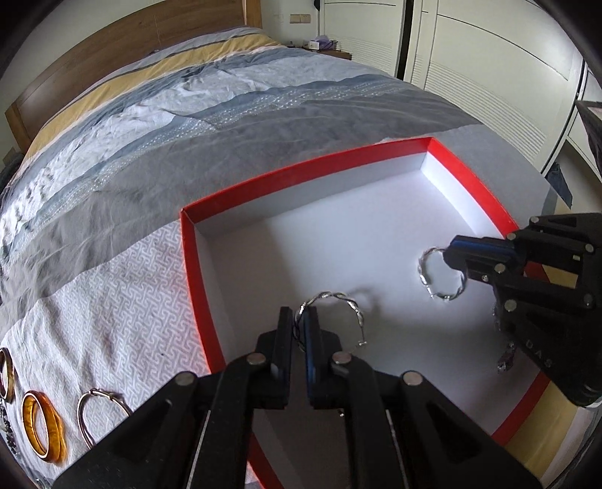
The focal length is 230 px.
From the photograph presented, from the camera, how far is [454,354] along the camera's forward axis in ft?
0.352

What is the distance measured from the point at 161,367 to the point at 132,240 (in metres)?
0.107

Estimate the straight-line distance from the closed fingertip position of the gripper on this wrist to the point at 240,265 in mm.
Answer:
44

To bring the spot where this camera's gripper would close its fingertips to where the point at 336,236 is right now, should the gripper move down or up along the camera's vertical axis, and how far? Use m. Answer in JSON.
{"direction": "up", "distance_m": 0.046}

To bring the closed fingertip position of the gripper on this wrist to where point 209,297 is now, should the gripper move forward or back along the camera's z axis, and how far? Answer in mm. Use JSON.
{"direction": "back", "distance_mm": 20}

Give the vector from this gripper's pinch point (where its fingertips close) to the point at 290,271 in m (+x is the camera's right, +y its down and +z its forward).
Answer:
(-0.004, -0.024, 0.005)

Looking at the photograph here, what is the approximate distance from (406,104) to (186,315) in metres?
0.421

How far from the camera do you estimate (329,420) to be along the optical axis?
9.2 centimetres

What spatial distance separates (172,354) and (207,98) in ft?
1.385

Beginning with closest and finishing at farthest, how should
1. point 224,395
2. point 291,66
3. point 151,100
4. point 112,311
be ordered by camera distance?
point 224,395
point 112,311
point 151,100
point 291,66

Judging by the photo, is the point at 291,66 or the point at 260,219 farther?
the point at 291,66

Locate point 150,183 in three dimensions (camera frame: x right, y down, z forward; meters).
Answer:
(-0.151, -0.072, 0.194)

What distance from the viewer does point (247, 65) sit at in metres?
0.524

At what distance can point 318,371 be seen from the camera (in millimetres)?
71

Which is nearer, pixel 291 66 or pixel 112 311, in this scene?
pixel 112 311

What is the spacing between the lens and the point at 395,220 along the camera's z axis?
6.09 inches

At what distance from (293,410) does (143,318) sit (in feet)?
0.354

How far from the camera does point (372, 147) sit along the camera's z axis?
0.144 m

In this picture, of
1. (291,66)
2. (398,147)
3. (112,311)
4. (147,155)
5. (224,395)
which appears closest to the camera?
(224,395)

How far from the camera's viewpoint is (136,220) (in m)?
0.166

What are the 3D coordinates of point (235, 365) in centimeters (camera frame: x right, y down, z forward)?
(-2.2, 3.9, 7.2)

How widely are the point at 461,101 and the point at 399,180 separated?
110.7cm

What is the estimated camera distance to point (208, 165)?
0.199m

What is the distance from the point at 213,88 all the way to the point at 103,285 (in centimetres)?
44.4

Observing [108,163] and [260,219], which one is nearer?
[260,219]

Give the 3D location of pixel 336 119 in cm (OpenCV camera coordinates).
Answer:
(4.6, -16.0, 24.0)

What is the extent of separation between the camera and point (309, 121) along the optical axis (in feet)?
0.782
